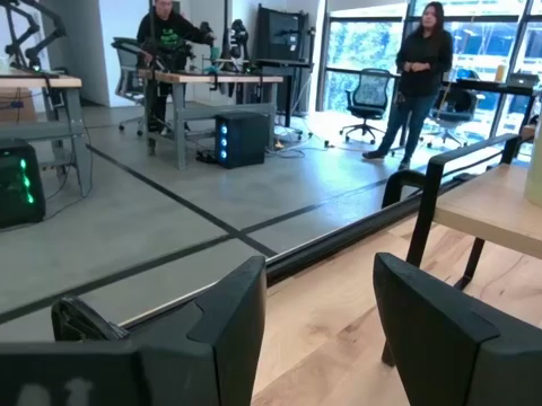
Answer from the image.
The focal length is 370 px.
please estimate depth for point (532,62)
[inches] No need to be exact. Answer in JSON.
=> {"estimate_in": 139}
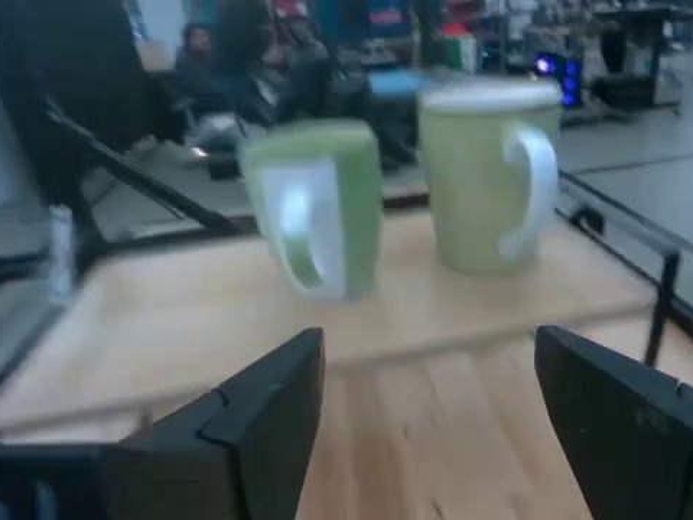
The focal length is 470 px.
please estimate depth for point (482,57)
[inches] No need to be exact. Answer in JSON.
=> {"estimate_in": 203}
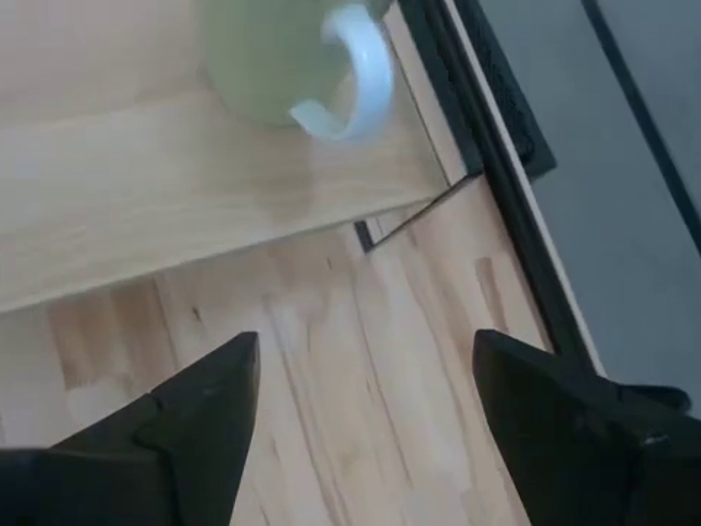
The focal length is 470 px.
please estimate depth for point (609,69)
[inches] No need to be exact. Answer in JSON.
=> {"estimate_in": 70}
